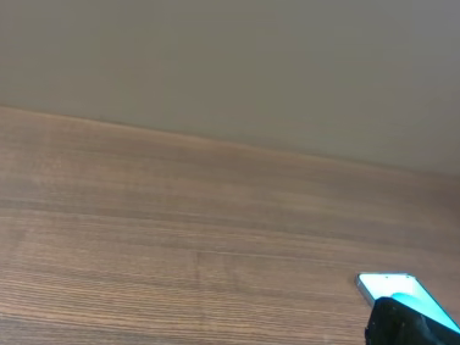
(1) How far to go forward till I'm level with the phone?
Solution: 23.1 cm
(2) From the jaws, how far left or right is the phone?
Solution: 19.8 cm right
